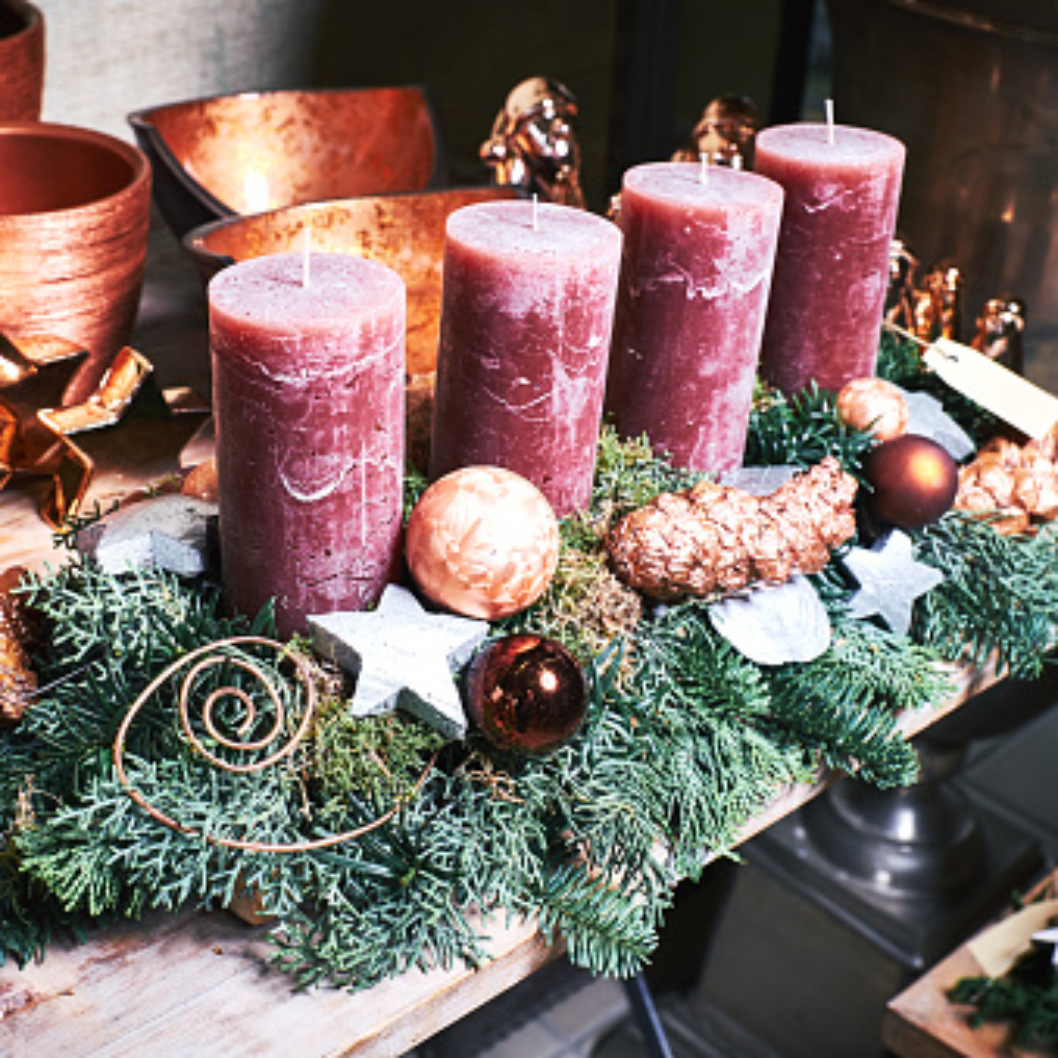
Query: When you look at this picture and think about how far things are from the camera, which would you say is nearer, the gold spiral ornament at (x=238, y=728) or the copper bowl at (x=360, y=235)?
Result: gold spiral ornament
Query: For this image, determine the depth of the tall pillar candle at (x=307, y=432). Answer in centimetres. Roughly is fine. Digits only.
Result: 76
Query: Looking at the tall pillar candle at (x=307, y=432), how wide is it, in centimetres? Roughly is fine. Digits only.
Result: 6
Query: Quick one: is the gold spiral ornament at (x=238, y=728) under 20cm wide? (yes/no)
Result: Yes.
